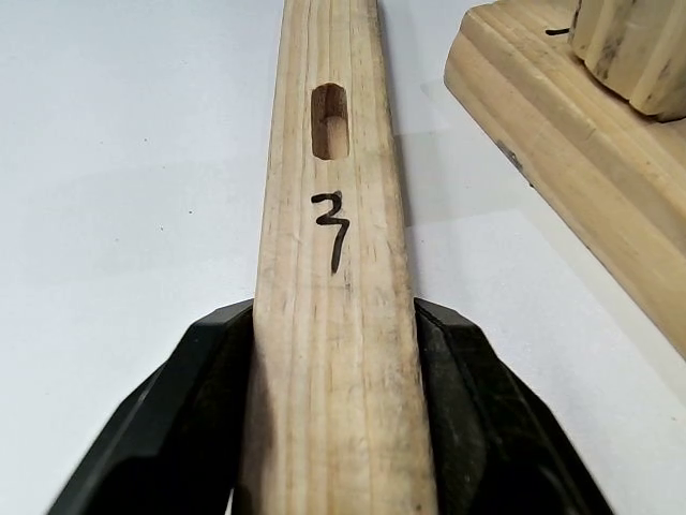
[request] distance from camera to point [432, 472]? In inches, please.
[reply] 2.5in
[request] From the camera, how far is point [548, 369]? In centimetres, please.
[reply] 10.0cm
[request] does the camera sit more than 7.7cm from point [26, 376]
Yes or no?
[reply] yes
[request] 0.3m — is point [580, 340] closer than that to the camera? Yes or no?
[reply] yes
